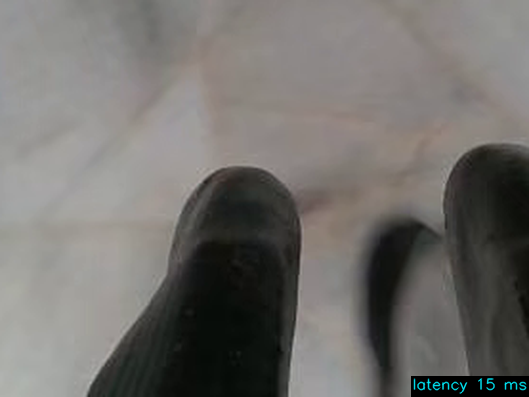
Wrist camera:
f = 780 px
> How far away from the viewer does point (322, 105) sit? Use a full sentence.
The camera's distance to point (322, 105) comes out to 25.9 inches.
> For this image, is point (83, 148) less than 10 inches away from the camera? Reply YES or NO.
NO
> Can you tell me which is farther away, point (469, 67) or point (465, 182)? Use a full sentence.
Of point (469, 67) and point (465, 182), the more distant from the viewpoint is point (469, 67).
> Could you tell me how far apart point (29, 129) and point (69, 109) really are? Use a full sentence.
The direct distance between point (29, 129) and point (69, 109) works out to 1.5 inches.
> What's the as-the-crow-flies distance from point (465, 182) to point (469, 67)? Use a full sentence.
From point (465, 182) to point (469, 67) it is 22.9 inches.
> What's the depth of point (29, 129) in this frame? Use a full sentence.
The distance between the lens and point (29, 129) is 26.7 inches.
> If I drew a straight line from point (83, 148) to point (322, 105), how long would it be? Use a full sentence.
The 3D distance between point (83, 148) and point (322, 105) comes to 8.1 inches.
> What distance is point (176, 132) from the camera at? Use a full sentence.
Point (176, 132) appears at a camera distance of 26.2 inches.
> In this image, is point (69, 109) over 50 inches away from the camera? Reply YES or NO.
NO
